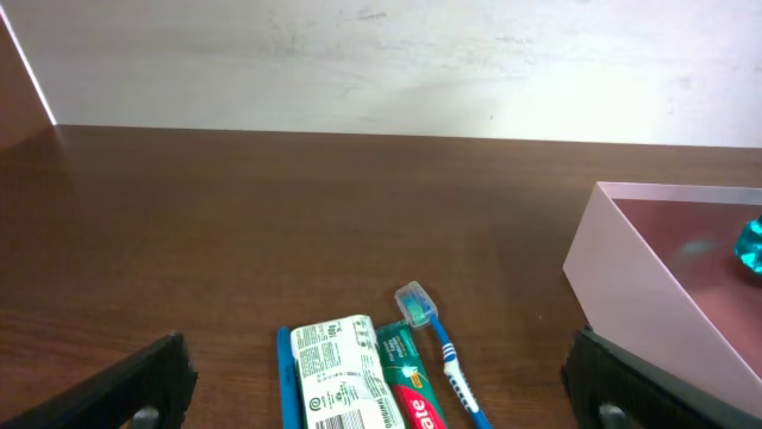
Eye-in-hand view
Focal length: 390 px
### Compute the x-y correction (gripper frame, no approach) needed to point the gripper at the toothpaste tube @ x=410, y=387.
right by 18 millimeters, then down by 130 millimeters

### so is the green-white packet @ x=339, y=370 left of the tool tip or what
yep

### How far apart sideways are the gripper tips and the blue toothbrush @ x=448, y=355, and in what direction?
right by 46 millimeters

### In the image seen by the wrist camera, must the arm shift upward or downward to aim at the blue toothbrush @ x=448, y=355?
down

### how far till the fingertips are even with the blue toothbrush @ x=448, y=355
127 millimeters

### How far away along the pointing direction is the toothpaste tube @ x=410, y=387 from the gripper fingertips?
98 millimeters

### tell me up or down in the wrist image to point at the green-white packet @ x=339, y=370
down

